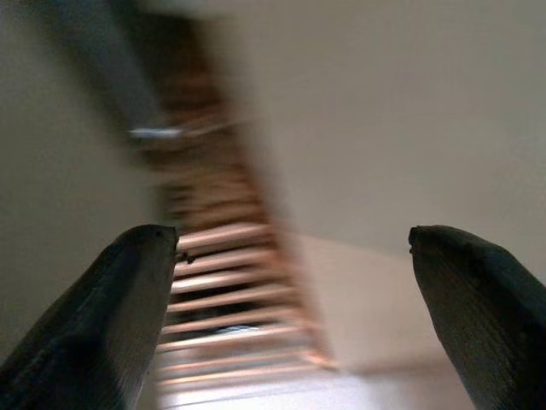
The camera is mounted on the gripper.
1. What depth does the camera see pixel (484, 275) at (mm)?
67
2. In this picture, how far from the camera is pixel (475, 339) (mm)?
70
3. distance from camera to pixel (293, 371) (mm)?
796
4. How far does pixel (140, 319) lie from the point of view of this shot (mm)?
72
5. If I drew a straight line from pixel (484, 275) to pixel (140, 319), how long would it be (mm)?
70
